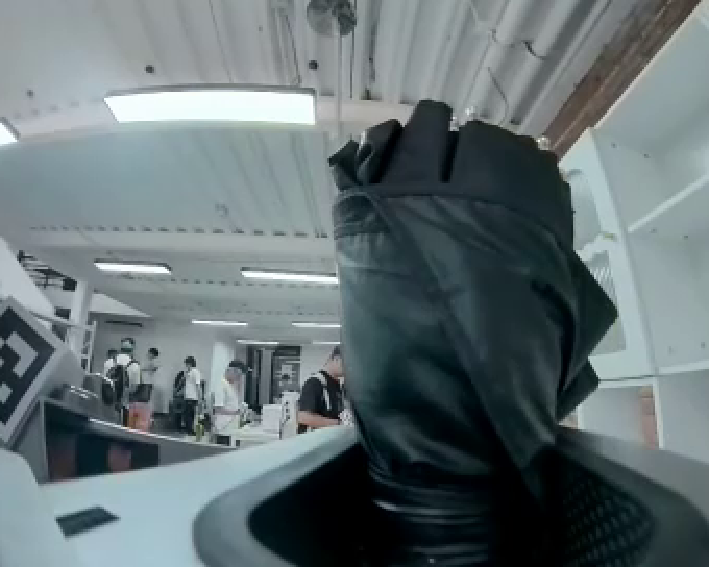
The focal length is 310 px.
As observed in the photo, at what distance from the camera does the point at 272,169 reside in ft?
8.470

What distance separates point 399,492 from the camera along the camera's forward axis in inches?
3.36

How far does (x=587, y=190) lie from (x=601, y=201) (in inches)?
3.44

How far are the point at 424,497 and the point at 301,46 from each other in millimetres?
1962

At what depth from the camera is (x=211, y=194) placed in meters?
2.992

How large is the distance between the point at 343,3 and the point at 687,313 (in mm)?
1437

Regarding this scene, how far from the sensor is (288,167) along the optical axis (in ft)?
8.357

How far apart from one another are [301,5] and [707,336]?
2.027 m

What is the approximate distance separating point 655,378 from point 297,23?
1999 mm

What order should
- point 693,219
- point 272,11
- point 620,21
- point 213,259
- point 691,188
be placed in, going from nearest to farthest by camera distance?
point 691,188, point 693,219, point 620,21, point 272,11, point 213,259

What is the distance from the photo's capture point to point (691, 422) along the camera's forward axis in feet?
1.211

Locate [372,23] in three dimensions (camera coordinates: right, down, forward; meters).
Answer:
(0.006, -1.296, 1.335)

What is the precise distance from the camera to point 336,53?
1520 millimetres

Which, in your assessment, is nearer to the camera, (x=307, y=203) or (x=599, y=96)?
(x=599, y=96)

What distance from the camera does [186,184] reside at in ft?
9.351

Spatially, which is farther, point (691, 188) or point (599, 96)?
point (599, 96)

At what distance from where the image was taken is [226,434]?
131.40 inches

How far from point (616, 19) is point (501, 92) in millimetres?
607

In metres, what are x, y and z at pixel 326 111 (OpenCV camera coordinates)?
(-0.198, -0.957, 1.688)

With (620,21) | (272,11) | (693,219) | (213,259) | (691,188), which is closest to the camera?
(691,188)

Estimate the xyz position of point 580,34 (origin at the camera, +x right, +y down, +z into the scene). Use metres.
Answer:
(0.791, -0.987, 0.793)

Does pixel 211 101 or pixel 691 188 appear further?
pixel 211 101

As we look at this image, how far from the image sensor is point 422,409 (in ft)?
0.270
